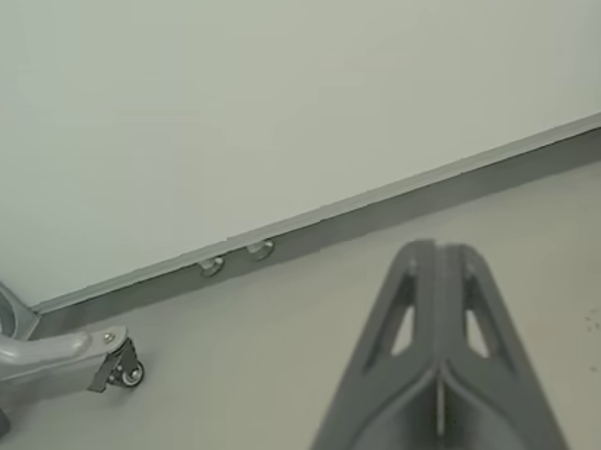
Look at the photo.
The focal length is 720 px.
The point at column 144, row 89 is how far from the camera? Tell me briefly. I'd say 89 centimeters.
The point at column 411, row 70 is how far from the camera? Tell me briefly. I'd say 82 centimeters.
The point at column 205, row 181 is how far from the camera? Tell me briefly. I'd say 97 centimeters.
